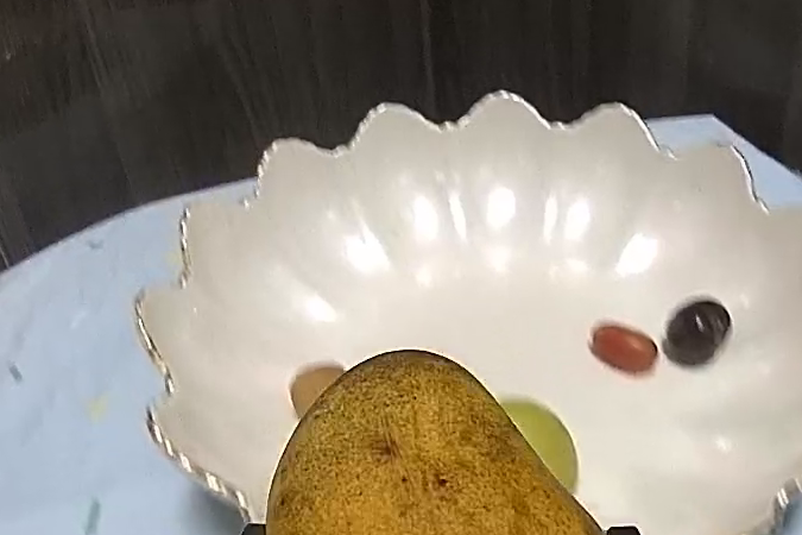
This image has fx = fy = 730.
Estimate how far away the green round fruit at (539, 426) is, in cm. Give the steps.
Physical span ≈ 3.3 cm
Endpoints: (518, 398), (578, 477)
Span in pixels = sqrt((578 - 518)^2 + (477 - 398)^2) = 99 px
Distance from the camera = focal length * physical span / span in pixels = 730 * 3.3 / 99 = 24.3 cm
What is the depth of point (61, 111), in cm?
43.0
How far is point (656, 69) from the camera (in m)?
0.528
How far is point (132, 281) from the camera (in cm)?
38.5
